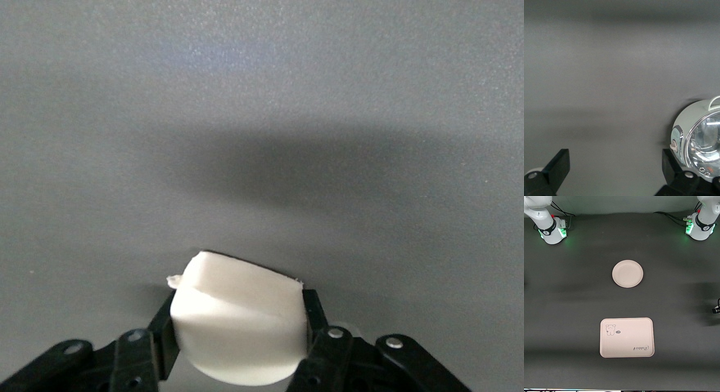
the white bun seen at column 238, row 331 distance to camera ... 12.5 centimetres.
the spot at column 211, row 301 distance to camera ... 12.5 centimetres.
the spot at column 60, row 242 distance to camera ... 15.4 centimetres.
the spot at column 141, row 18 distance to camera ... 11.9 centimetres.
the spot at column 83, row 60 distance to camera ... 12.5 centimetres.
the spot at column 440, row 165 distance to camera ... 13.2 centimetres.
